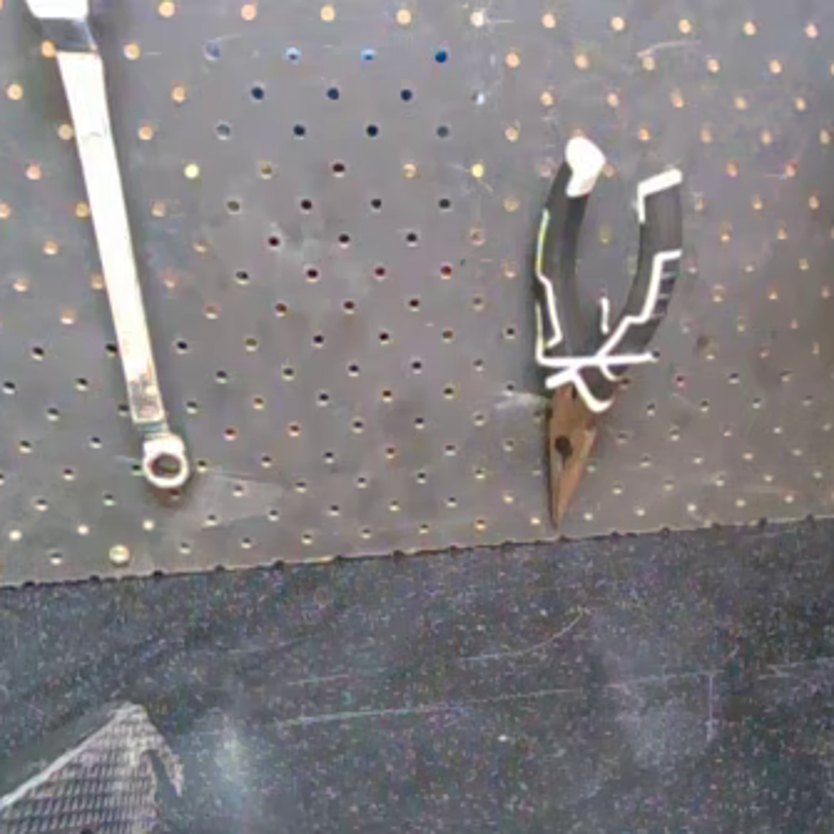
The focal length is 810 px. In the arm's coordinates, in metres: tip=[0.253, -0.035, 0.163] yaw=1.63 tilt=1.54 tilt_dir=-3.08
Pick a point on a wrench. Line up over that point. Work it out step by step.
Wrench: at (160, 451)
Spot straight below the gripper: below the image
Offset right in the image ≈ -0.156 m
Offset up in the image ≈ 0.207 m
Image right, in the arm's axes = (cos(yaw), sin(yaw)) = (cos(1.63), sin(1.63)) = (-0.059, 0.998)
Image up, in the arm's axes = (-sin(yaw), cos(yaw)) = (-0.998, -0.059)
Move = offset right × image right + offset up × image up = -0.156 × (-0.059, 0.998) + 0.207 × (-0.998, -0.059) = (-0.197, -0.168) m
Goal = tip + move = (0.253, -0.035) + (-0.197, -0.168) = (0.056, -0.203) m
Distance to move = √((-0.197)² + (-0.168)²) = 0.259 m
Lined up before moving (within 0.02 m)? 0.259 ≥ 0.02, so no
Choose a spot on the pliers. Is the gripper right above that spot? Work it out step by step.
Pliers: at (586, 357)
Spot straight below the gripper: below the image
Offset right in the image ≈ 0.012 m
Offset up in the image ≈ 0.233 m
Image right, in the arm's axes = (cos(yaw), sin(yaw)) = (cos(1.63), sin(1.63)) = (-0.059, 0.998)
Image up, in the arm's axes = (-sin(yaw), cos(yaw)) = (-0.998, -0.059)
Move = offset right × image right + offset up × image up = 0.012 × (-0.059, 0.998) + 0.233 × (-0.998, -0.059) = (-0.233, -0.002) m
Goal = tip + move = (0.253, -0.035) + (-0.233, -0.002) = (0.020, -0.037) m
Distance to move = √((-0.233)² + (-0.002)²) = 0.233 m
Lined up (within 0.02 m)? 0.233 ≥ 0.02, so no
